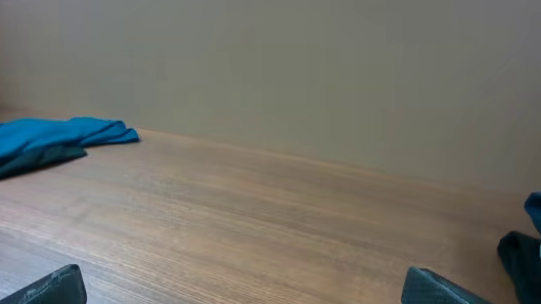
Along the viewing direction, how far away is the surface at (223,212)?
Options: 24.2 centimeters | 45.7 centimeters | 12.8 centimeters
45.7 centimeters
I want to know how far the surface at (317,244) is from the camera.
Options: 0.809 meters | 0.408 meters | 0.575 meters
0.408 meters
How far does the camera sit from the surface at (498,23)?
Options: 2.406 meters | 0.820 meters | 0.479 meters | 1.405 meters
0.479 meters
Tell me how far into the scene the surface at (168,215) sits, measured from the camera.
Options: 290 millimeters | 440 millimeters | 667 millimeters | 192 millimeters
440 millimeters
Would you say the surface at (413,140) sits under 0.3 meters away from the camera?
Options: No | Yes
No
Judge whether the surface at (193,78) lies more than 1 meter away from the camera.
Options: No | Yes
No
